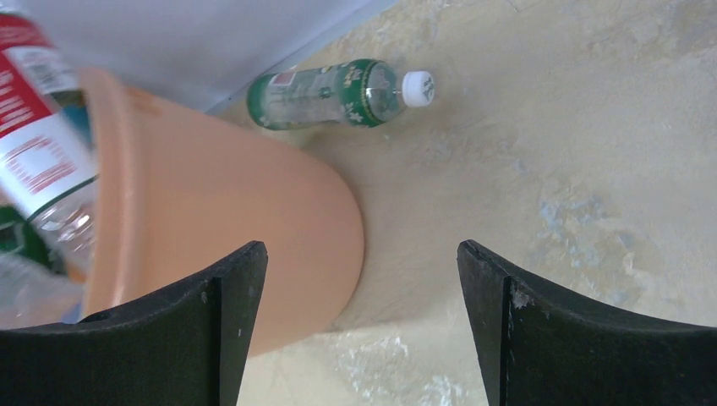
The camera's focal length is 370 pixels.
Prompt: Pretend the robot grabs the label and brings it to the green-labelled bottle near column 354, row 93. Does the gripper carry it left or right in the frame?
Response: right

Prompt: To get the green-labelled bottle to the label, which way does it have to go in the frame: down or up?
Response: down

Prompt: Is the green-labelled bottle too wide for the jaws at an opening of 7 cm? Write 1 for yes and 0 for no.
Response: 0

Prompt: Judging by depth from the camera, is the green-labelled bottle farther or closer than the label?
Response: farther

